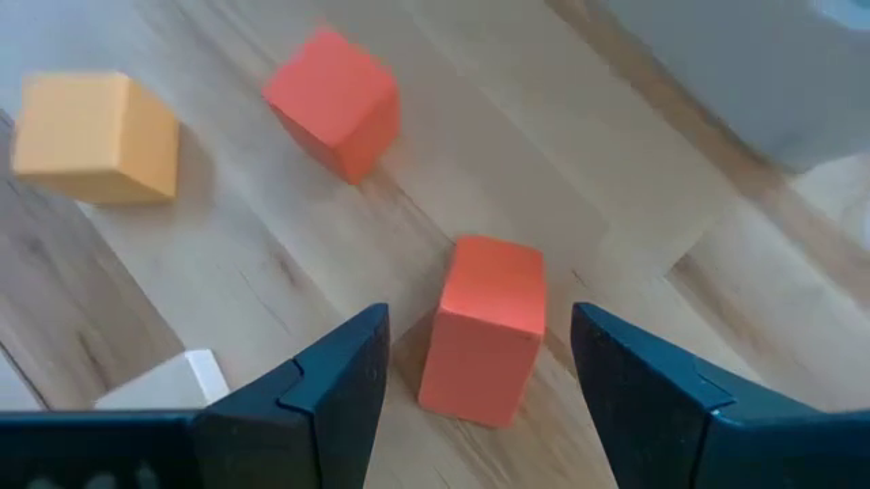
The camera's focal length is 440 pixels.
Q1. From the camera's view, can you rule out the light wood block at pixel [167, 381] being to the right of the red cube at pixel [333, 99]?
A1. yes

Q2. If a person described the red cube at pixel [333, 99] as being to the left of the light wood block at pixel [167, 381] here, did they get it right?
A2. no

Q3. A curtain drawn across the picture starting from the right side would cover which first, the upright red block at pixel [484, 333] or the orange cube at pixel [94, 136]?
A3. the upright red block

